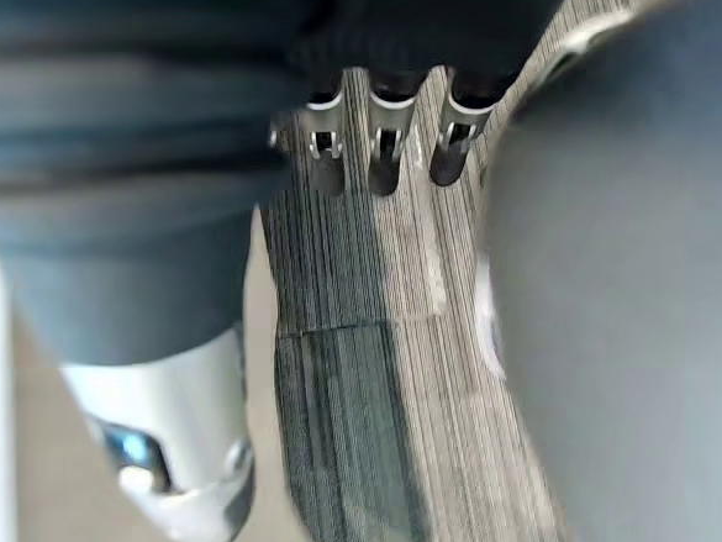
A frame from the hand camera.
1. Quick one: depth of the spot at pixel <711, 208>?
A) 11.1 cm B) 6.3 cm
A)
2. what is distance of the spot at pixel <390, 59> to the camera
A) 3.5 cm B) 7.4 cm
B)
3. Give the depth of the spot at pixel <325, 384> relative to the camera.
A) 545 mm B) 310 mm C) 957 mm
A)
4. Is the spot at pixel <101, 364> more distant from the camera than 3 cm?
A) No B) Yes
B)
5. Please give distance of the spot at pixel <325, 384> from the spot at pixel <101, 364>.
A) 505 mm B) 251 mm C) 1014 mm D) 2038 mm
A)
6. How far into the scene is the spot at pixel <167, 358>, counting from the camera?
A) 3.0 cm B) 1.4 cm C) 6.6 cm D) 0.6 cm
C)
